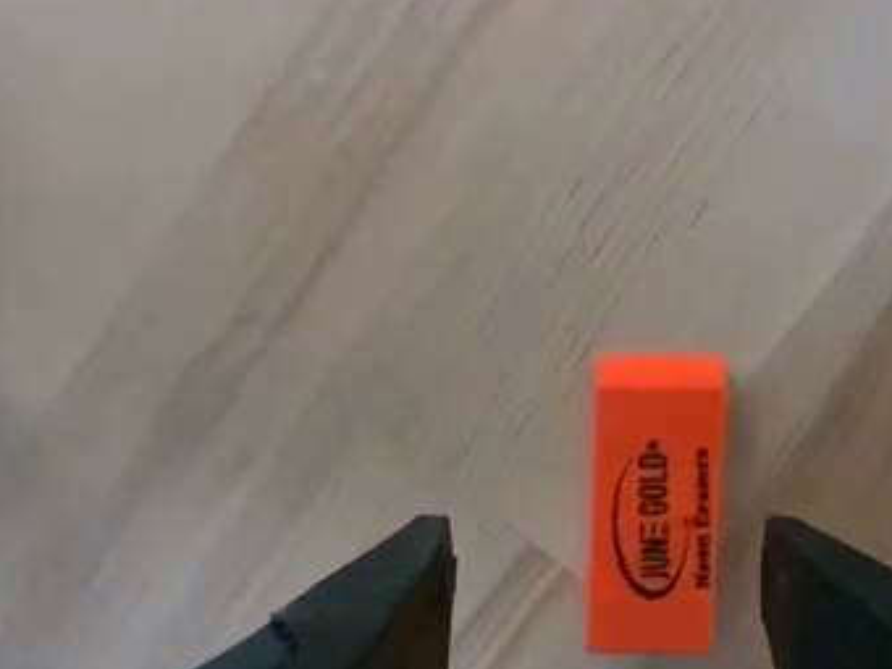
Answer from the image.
Suppose a robot must pull the orange eraser, not push it, so it lines up with the image centre. Which side of the orange eraser should the gripper hold, left or right?
[A] right
[B] left
Answer: B
Which way does the orange eraser travel if it's shoved outward, away from the photo's middle, left or right?
[A] left
[B] right
Answer: B
